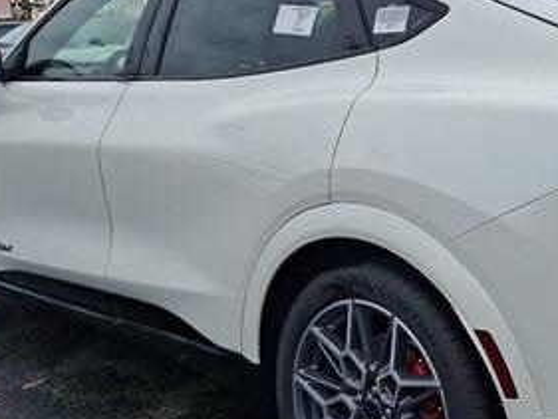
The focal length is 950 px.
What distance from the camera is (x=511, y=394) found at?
218 centimetres

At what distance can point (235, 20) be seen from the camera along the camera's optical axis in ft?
10.3

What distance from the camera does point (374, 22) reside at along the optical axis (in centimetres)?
267

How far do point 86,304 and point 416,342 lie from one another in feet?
5.57

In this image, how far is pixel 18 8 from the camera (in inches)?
3227

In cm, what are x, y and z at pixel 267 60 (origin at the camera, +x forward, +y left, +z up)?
(294, 3, 45)

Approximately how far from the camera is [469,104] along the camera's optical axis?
2281mm

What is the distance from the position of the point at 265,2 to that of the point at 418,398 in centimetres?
135

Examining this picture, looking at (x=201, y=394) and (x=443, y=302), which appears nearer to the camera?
(x=443, y=302)

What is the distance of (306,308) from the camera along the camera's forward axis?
106 inches

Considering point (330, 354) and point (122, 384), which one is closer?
point (330, 354)

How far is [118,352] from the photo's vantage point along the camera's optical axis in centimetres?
447

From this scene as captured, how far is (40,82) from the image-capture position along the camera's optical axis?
4.01m

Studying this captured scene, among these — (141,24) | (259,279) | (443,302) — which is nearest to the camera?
(443,302)

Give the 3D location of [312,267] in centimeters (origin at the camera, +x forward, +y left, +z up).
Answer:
(273, -10, -16)

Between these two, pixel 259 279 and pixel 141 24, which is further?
pixel 141 24

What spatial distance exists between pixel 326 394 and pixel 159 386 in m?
1.46

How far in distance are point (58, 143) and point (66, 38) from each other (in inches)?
20.6

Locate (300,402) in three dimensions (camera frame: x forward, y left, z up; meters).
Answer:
(2.79, -0.07, -0.56)

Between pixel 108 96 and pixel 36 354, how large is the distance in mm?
1502

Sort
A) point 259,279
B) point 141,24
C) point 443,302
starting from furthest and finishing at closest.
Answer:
point 141,24
point 259,279
point 443,302

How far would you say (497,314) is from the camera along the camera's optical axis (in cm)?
217

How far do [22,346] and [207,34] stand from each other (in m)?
2.06
